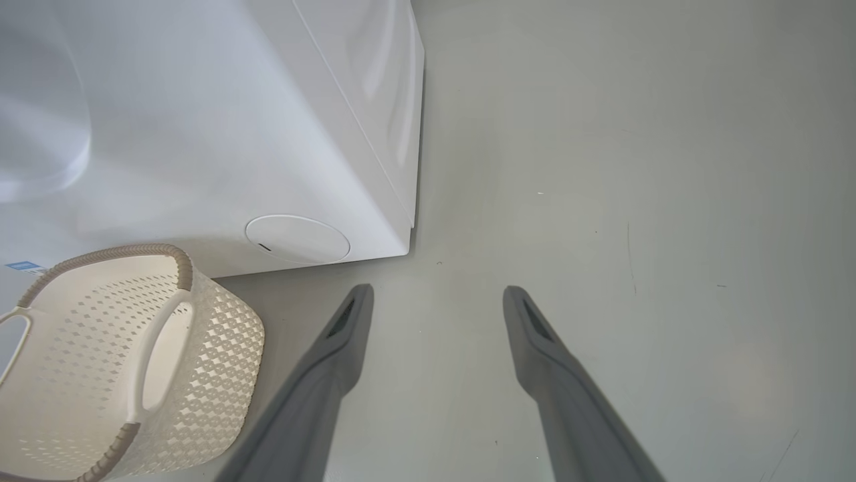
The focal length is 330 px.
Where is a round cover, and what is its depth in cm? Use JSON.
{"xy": [297, 238], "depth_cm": 33.5}
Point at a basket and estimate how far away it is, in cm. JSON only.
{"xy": [221, 347], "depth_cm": 31.6}
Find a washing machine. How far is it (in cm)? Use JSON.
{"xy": [235, 134], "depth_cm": 21.7}
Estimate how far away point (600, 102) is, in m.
0.419
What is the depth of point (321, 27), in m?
0.221
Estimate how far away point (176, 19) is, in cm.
15.4
